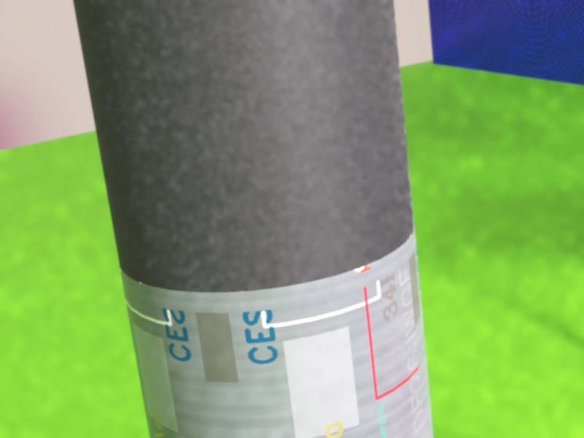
pixel (392,430)–pixel (29,223) distance (cm) = 314.3
camera-to-pixel (425,312) distance (cm) = 223.3
spatial distance pixel (346,312) to pixel (485,101) (cm) = 411.4
depth reading for pixel (325,288) (cm) = 27.4
camera depth of pixel (29,223) (cm) = 331.8
pixel (425,312)–pixel (158,31) distance (cm) = 201.8
